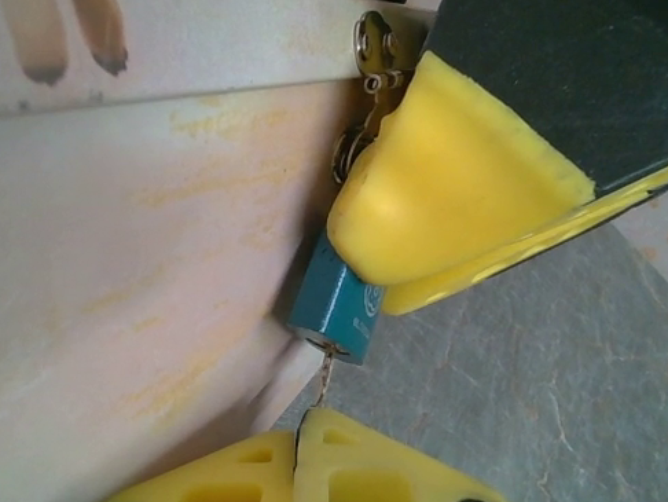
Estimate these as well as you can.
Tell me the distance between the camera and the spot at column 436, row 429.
31.2 cm
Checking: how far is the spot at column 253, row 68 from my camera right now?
6.7 cm
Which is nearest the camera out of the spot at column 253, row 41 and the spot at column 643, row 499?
The spot at column 253, row 41
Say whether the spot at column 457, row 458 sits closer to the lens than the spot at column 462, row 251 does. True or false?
False
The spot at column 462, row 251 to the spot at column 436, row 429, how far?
24.5 cm
